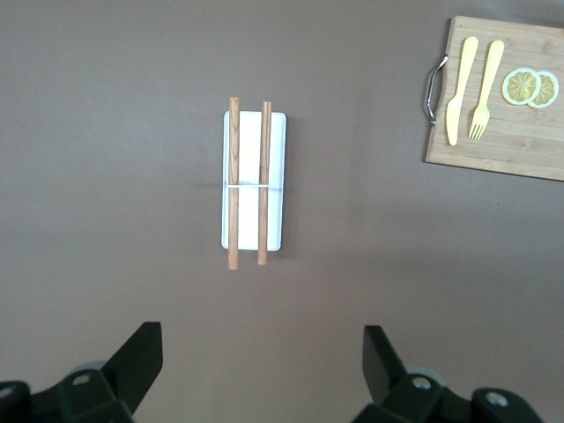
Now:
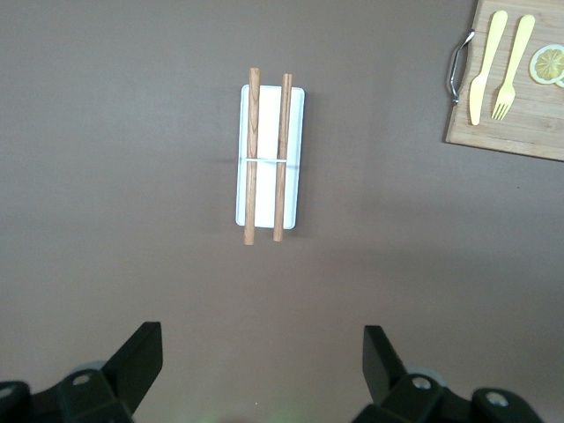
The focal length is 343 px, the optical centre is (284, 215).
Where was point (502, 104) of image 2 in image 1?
[478, 124]
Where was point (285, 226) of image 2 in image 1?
[270, 248]
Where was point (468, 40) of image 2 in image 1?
[442, 65]
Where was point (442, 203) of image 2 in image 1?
[425, 221]
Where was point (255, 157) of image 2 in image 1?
[236, 183]
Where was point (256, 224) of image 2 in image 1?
[241, 247]
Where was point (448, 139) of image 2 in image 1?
[427, 159]
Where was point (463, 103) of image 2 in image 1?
[441, 124]
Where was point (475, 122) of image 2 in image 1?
[453, 143]
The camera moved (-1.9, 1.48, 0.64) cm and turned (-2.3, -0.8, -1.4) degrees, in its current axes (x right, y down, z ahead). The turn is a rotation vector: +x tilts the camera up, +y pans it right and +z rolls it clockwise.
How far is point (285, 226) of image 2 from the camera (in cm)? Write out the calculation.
In image 1: (270, 248)
Lens distortion: small
Corrected for the turn = (270, 248) rotated by (2.3, 0.8, 1.4) degrees = (274, 234)
Disparity in x = 274 − 285 = -11 px
Pixels from centre = 274 − 284 = -10 px
Depth = (focal length × move right − pixels from centre × move ahead) / disparity = (343 × (-1.9) − (-10) × 0.64) / (-11) = (-651.7 − (-6.4)) / (-11) = -645.3 / (-11) = 58.7 cm
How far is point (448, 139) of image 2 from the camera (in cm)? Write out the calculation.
In image 1: (427, 159)
Lens distortion: small
Corrected for the turn = (427, 159) rotated by (2.3, 0.8, 1.4) degrees = (435, 148)
Disparity in x = 435 − 448 = -13 px
Pixels from centre = 435 − 284 = 151 px
Depth = (focal length × move right − pixels from centre × move ahead) / disparity = (343 × (-1.9) − 151 × 0.64) / (-13) = (-651.7 − 96.64) / (-13) = -748.34 / (-13) = 57.6 cm
